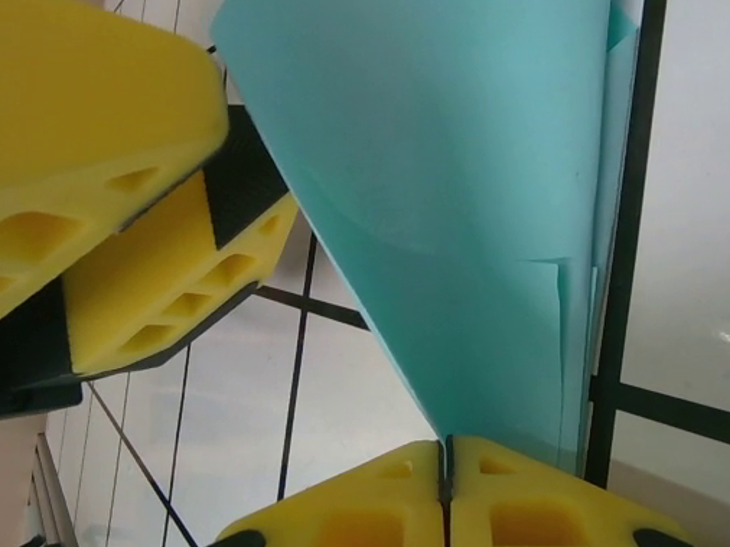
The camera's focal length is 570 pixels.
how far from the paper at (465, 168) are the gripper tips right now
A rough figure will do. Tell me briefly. Distance from the fingertips to the paper at (465, 168): 5 cm.
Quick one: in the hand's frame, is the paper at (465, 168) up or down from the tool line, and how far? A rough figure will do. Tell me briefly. Move the gripper 4 cm up.
